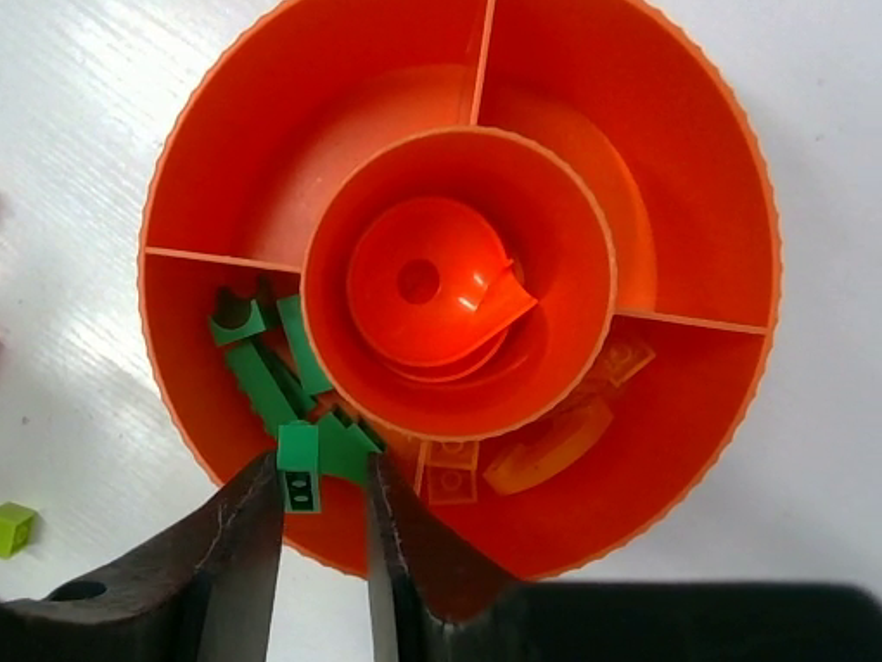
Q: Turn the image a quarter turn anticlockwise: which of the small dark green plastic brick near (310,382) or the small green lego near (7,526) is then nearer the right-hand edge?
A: the small green lego
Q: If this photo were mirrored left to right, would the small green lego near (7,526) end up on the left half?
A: no
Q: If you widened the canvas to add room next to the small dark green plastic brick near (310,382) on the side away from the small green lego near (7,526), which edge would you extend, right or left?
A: right
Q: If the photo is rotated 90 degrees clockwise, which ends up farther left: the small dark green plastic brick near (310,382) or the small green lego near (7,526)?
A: the small green lego
